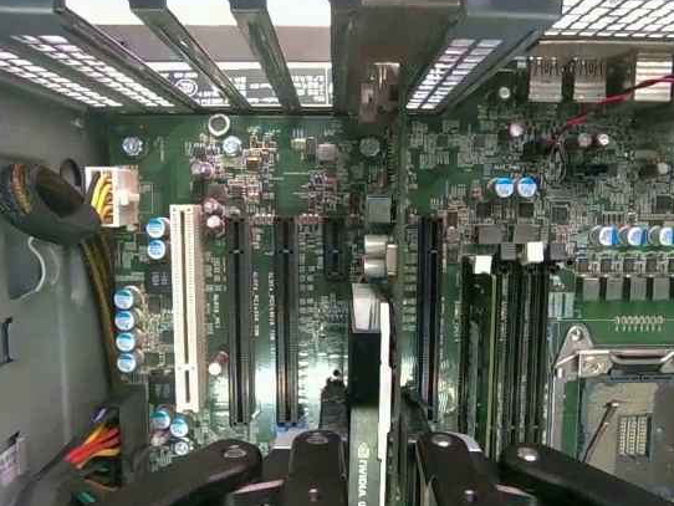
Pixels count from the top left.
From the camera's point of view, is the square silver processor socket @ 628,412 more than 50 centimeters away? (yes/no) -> No
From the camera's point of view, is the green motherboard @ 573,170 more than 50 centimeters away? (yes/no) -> No
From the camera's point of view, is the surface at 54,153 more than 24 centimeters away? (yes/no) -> No
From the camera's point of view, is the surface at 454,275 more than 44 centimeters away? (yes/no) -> No
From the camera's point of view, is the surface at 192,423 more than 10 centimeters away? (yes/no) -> Yes
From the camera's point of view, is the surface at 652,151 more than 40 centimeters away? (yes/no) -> No
